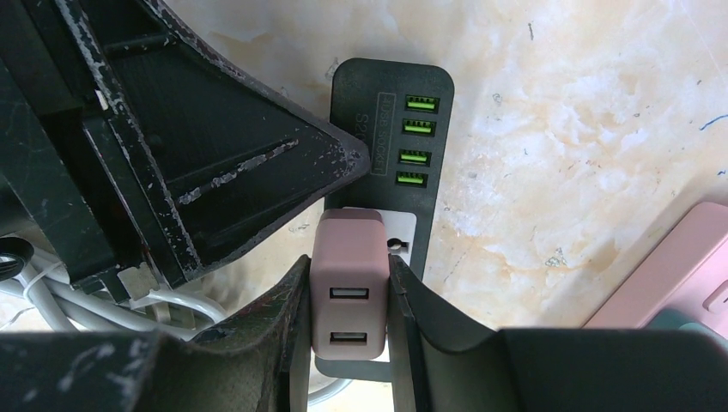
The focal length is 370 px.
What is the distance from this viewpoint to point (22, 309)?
0.222 meters

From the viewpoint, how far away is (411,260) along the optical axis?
0.554ft

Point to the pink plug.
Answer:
(348,287)

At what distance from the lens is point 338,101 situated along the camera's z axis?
5.76 inches

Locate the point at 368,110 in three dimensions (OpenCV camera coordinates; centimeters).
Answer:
(0.2, -3.9, 14.7)

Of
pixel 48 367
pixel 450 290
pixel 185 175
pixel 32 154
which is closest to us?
pixel 48 367

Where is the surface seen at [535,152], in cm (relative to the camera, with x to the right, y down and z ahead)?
(8.5, -2.8, 18.3)

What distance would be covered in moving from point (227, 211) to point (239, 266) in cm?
10.5

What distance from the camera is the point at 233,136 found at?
108mm

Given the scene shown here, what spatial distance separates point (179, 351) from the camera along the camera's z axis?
3.2cm

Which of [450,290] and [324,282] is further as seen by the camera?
[450,290]

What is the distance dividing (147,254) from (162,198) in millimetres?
17

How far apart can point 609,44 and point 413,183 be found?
11.1cm

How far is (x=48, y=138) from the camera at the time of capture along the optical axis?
74 millimetres

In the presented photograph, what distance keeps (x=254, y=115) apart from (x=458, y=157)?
10.9 cm

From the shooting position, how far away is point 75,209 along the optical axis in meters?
0.081

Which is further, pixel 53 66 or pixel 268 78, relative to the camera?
pixel 268 78

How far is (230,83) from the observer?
10.3cm
